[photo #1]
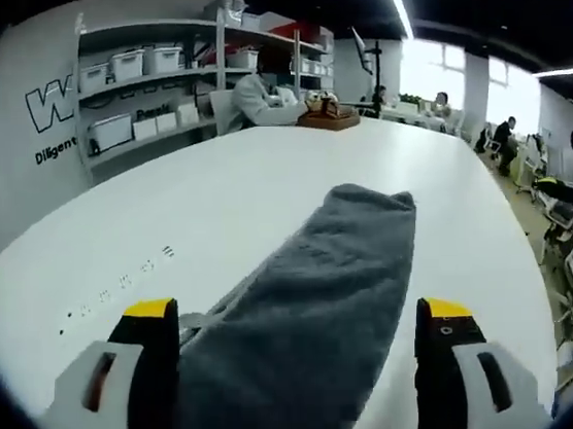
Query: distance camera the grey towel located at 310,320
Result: approx. 19.3 cm
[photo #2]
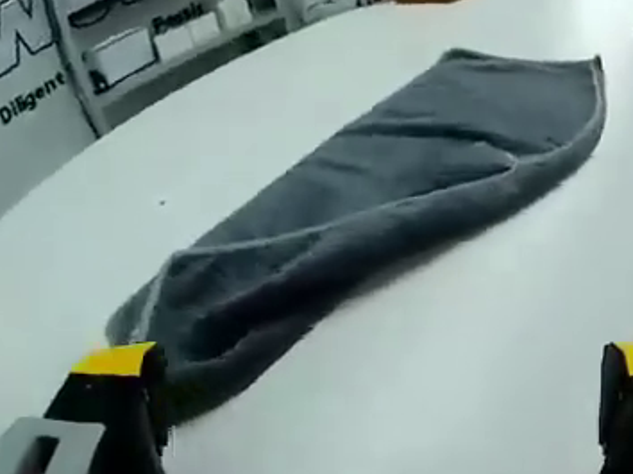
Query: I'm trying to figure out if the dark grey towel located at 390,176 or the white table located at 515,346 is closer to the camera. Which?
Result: the white table
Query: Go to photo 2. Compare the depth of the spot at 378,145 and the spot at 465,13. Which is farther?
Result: the spot at 465,13
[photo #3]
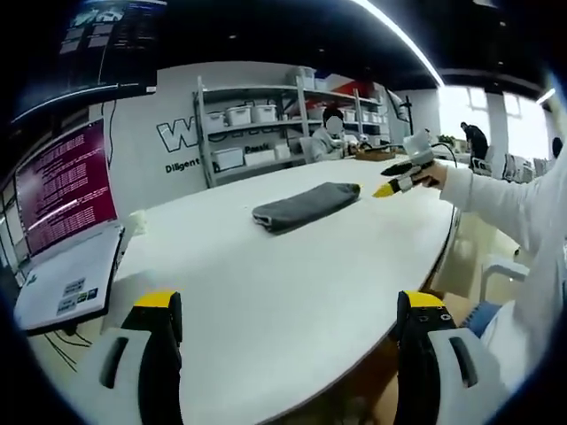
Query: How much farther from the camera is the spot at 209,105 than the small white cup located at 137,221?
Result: approx. 175.5 cm
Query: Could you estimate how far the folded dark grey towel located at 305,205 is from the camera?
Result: approx. 57.9 cm
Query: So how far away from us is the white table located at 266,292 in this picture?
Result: approx. 28.3 cm
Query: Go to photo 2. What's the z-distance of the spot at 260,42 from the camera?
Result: approx. 281.5 cm
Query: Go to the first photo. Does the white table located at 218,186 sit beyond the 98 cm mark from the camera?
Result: no
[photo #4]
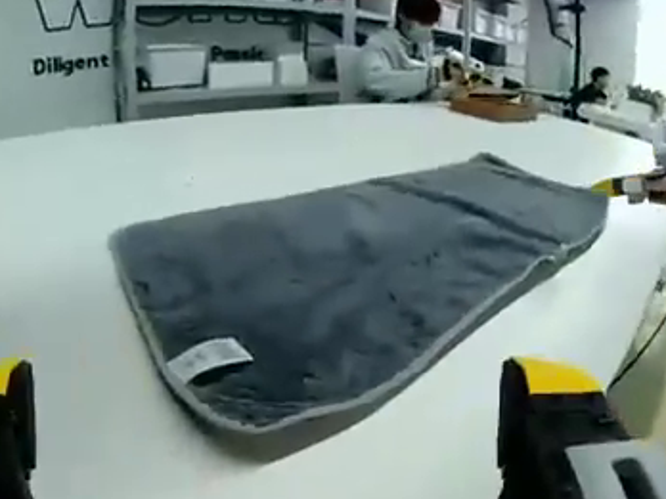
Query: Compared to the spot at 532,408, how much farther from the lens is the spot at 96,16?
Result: approx. 186.6 cm
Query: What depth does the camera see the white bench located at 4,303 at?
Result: approx. 27.2 cm
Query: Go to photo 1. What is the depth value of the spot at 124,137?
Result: approx. 150.4 cm
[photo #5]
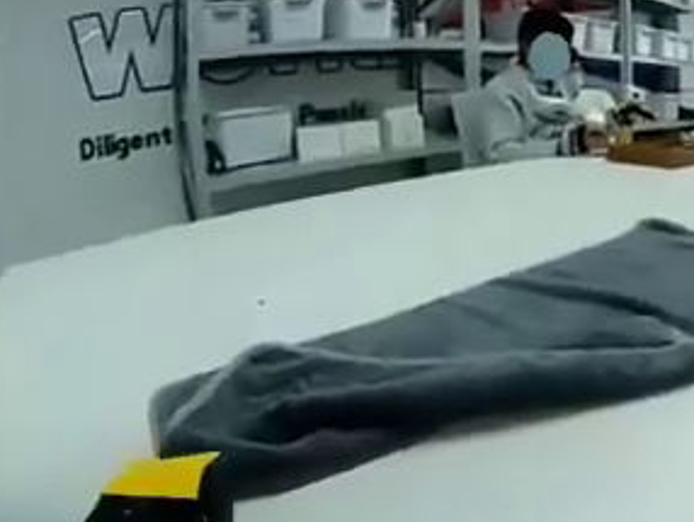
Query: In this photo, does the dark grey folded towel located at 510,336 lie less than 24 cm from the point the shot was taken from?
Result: no
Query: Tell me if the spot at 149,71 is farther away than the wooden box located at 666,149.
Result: yes
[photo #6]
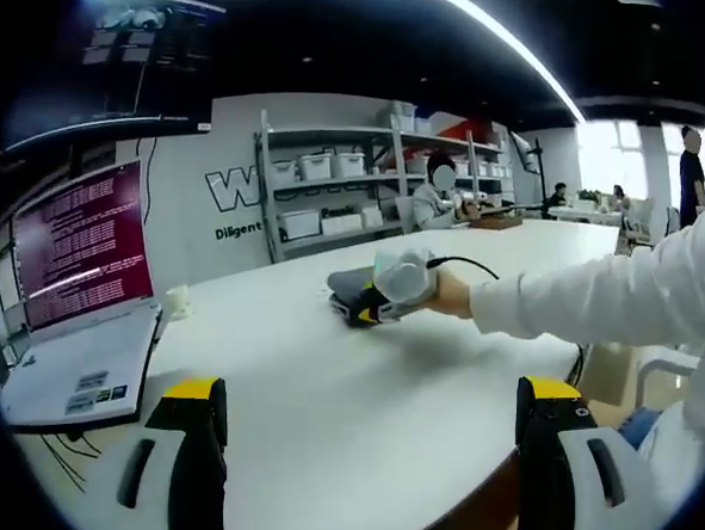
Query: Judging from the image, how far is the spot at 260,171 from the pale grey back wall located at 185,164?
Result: approx. 88.6 cm
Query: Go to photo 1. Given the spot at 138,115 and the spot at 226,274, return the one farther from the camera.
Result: the spot at 138,115
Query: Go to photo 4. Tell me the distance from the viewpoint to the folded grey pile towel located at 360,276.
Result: approx. 38.1 cm
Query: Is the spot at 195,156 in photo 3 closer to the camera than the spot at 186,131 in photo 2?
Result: no
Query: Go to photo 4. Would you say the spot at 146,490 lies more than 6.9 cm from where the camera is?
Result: yes
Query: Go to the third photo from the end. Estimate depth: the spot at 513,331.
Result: approx. 32.0 cm
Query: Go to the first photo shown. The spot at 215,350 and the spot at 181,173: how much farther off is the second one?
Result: approx. 41.5 cm
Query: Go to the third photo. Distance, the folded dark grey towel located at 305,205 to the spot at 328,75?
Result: approx. 442.7 cm
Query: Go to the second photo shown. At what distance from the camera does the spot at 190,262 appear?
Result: approx. 35.6 cm
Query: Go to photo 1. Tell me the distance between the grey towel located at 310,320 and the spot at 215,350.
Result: approx. 9.5 cm
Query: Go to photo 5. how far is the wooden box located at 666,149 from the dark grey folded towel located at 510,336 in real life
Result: approx. 117.2 cm
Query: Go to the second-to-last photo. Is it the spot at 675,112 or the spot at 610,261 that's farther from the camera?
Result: the spot at 675,112
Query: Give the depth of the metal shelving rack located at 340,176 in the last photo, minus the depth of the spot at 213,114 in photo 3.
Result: 44.5 cm
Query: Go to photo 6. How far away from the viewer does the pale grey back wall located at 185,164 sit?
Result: approx. 212.3 cm
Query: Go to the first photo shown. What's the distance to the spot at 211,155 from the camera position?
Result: approx. 70.8 cm
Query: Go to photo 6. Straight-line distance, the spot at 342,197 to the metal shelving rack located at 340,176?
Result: approx. 65.3 cm
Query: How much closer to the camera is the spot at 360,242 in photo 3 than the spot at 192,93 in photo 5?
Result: 164.9 cm
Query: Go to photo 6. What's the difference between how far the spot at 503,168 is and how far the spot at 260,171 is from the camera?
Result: approx. 137.0 cm
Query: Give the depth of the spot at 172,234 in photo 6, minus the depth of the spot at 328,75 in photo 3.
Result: -132.8 cm
